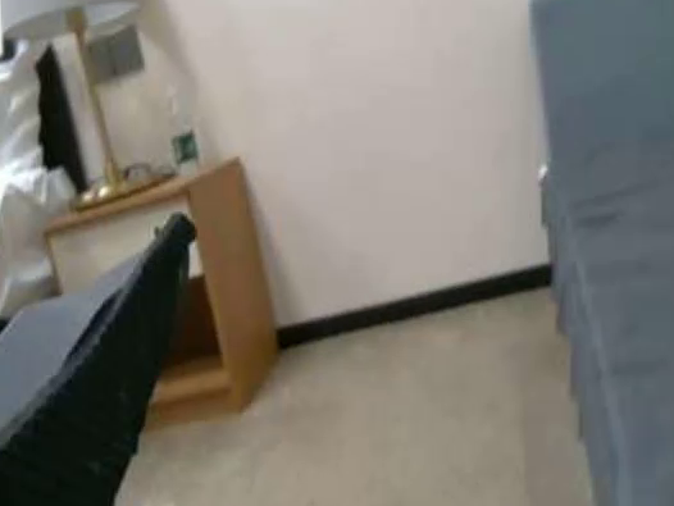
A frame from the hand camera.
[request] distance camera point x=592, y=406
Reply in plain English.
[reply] 0.52 m, roughly.
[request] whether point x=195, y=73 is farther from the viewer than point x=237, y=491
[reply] Yep.
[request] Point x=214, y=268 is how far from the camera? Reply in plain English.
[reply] 1.47 m from the camera.
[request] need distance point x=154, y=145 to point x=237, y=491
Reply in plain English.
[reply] My estimate is 0.82 m.
